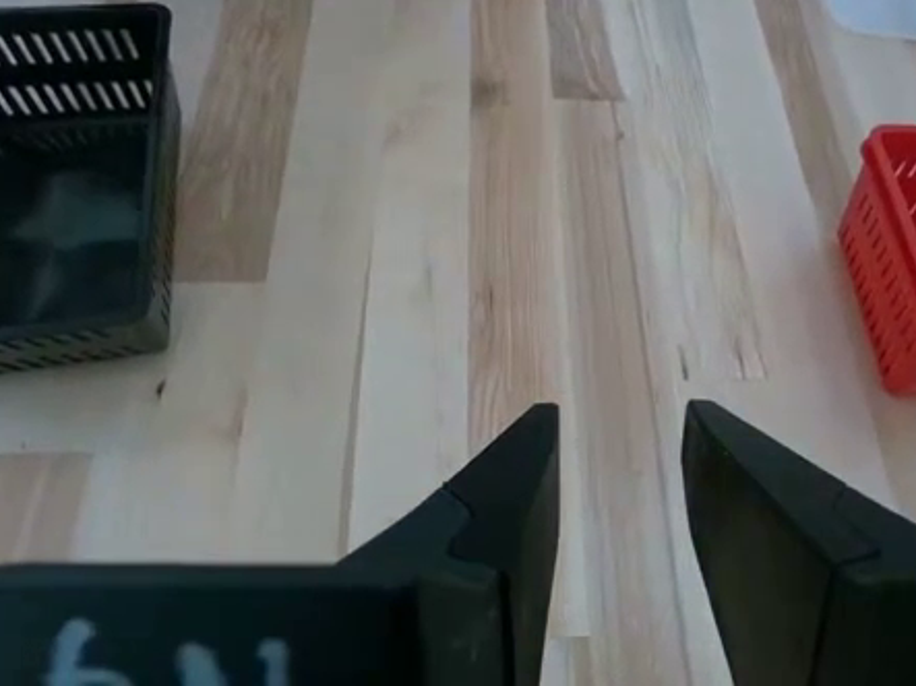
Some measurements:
| fingertip-to-black basket at pixel (34, 96) distance | 34.0 centimetres. |
